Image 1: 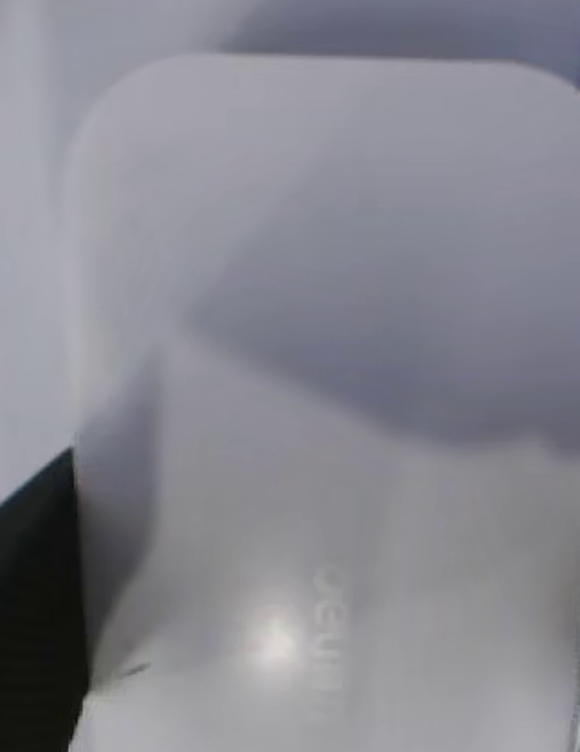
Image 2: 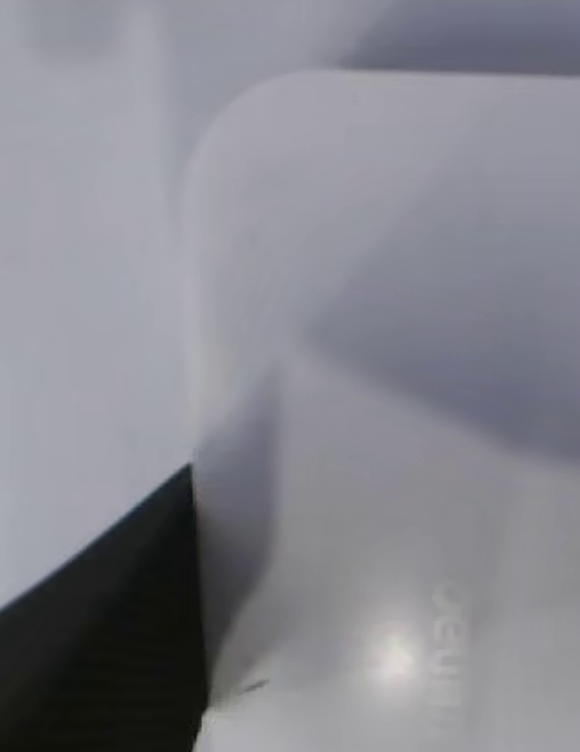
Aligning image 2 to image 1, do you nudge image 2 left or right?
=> Left.
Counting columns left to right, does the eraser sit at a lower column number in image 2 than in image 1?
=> No.
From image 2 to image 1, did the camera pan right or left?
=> Right.
